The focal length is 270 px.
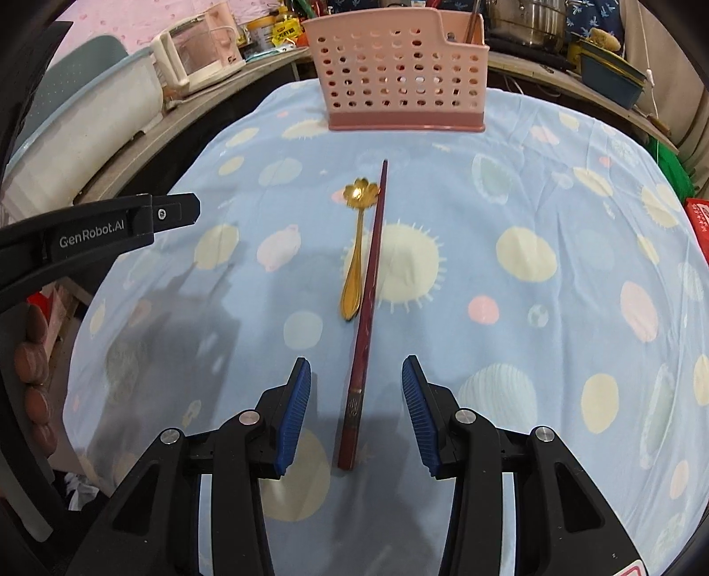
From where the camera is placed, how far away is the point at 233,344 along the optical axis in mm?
156

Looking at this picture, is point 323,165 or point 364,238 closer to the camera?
point 364,238

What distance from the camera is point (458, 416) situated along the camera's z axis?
0.076 meters

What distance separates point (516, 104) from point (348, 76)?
24.3cm

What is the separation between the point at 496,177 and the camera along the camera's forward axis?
20.0 cm

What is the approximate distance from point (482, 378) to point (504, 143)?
0.249 meters

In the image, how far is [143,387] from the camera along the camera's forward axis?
145 millimetres

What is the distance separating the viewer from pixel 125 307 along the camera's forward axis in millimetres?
187

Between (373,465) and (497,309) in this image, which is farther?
(497,309)

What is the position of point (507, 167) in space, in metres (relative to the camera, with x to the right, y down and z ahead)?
(0.140, -0.121, 0.206)

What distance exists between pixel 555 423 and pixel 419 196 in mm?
180

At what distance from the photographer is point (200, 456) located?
6.3 cm

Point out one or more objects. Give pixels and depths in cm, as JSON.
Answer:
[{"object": "gold flower-bowled spoon", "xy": [356, 247], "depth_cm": 18.2}, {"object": "dark red chopstick", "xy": [367, 301], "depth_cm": 15.6}, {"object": "pink perforated utensil holder", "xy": [399, 75], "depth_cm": 20.7}]

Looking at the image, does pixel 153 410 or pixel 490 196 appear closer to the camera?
pixel 153 410

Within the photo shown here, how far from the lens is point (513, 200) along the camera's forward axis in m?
0.185

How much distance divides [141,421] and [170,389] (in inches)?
1.55

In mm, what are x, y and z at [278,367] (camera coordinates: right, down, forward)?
(-43, 38, 145)

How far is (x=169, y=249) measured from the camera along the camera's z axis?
0.216 m
